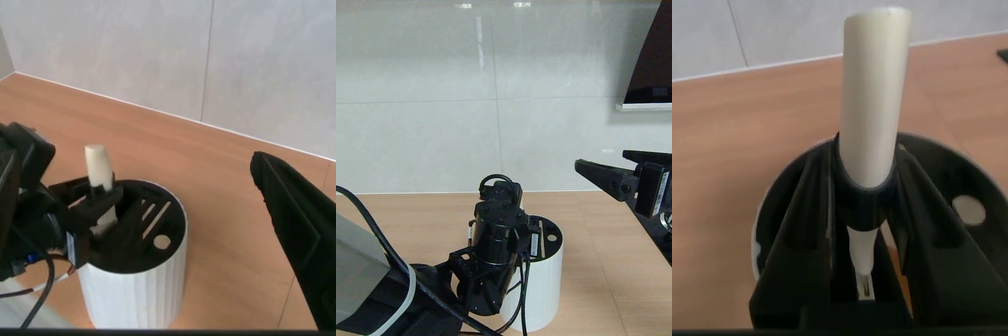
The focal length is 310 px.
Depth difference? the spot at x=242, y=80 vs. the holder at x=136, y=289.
38.4 centimetres

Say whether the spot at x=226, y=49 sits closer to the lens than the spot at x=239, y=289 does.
no

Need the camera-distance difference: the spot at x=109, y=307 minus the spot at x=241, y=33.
-30.0 centimetres

